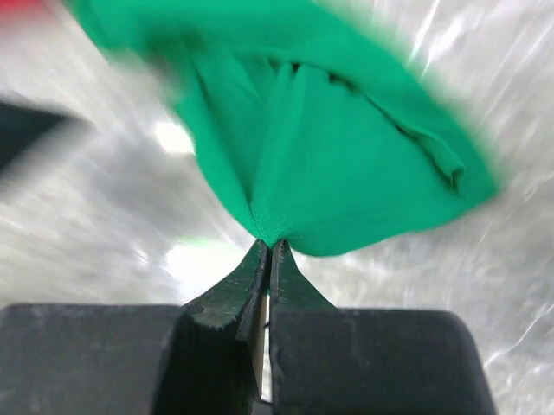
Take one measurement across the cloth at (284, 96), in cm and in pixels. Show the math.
Physical size ≈ 23.1 cm
Opposite edges: (199, 164), (362, 34)
Size in the image = √((362 - 199)² + (164 - 34)²) = 208 px
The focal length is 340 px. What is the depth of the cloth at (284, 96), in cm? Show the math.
Depth = focal length · physical size / size in the image = 340 · 23.1 / 208 = 37.8 cm
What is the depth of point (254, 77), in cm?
38.7
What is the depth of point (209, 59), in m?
0.39
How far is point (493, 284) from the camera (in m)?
0.34
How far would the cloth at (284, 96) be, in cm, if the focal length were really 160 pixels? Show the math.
Depth = focal length · physical size / size in the image = 160 · 23.1 / 208 = 17.8 cm
